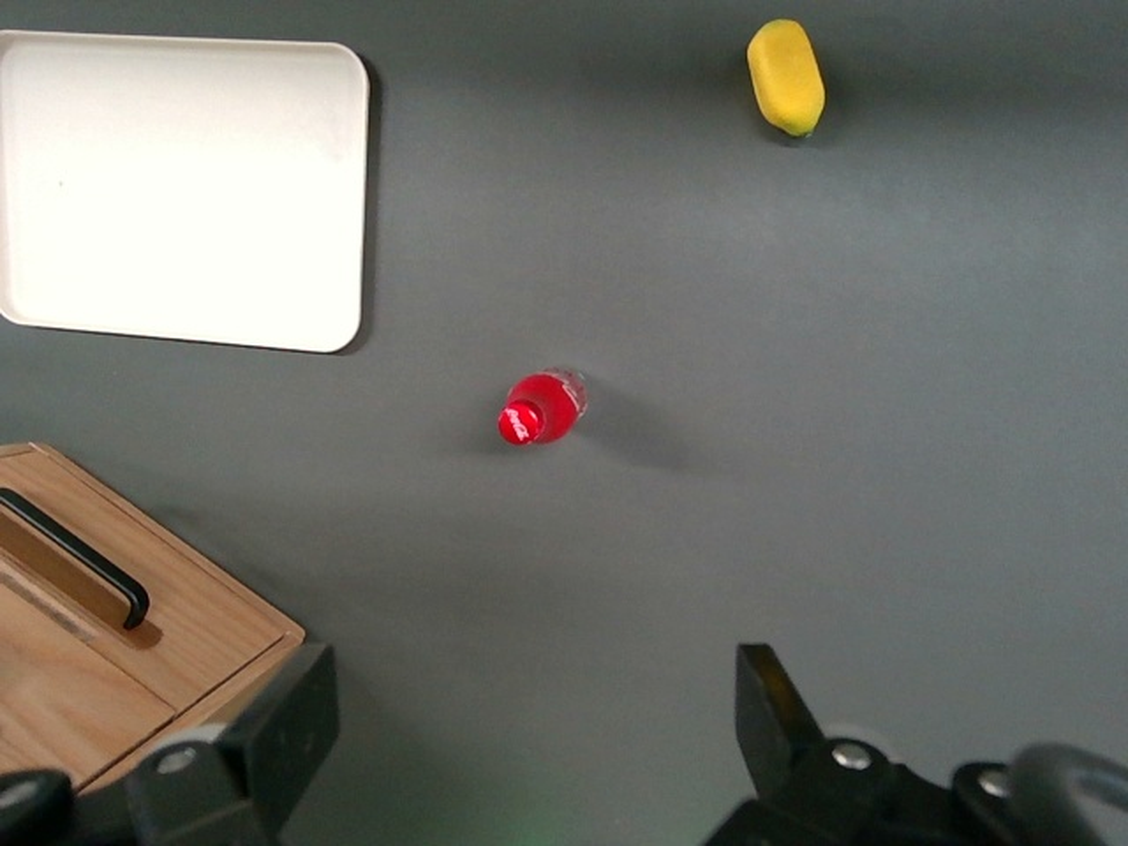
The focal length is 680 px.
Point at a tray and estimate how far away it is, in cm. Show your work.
Pixel: (182, 175)
Edge pixels: (174, 337), (186, 39)
Span in the image = √((186 − 174)² + (337 − 39)²) = 298 px
Actual span ≈ 27.1 cm
Depth = focal length × actual span / span in the image = 680 × 27.1 / 298 = 61.8 cm
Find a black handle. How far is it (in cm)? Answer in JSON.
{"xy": [131, 589], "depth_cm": 54.5}
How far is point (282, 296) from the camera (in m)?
0.63
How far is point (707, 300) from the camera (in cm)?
58.8
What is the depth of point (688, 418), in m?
0.60
